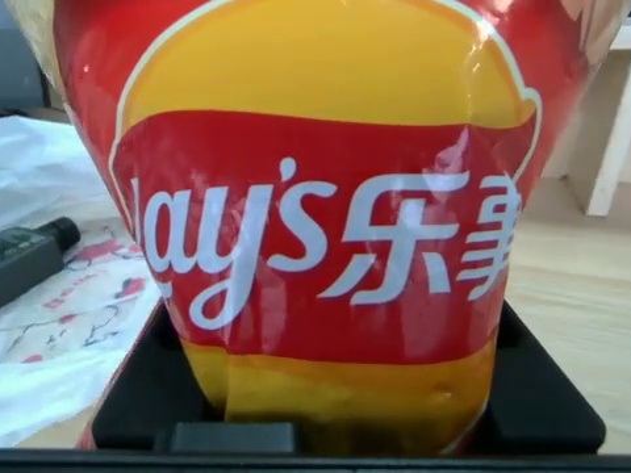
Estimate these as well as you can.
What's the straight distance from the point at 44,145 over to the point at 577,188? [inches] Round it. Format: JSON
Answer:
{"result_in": 22}
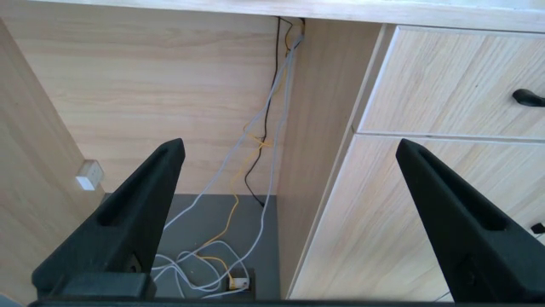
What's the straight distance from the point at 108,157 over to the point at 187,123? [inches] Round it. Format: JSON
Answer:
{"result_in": 14}
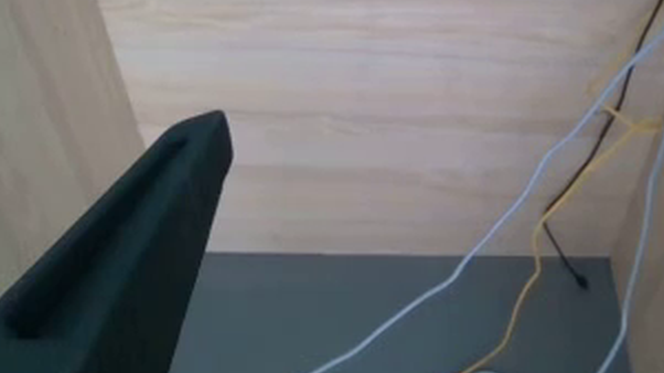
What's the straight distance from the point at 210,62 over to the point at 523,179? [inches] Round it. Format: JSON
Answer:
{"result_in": 18}
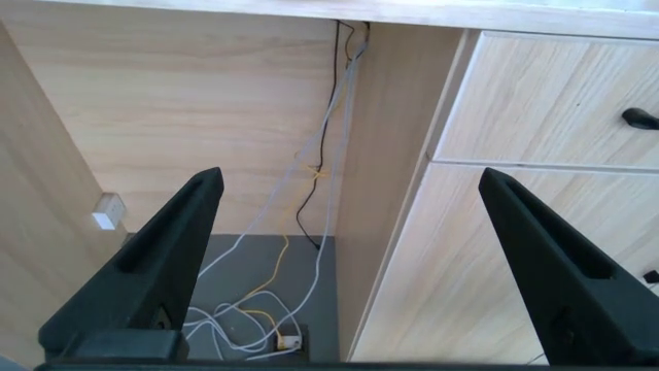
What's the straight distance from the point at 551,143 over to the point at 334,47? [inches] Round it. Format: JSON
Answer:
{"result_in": 22}
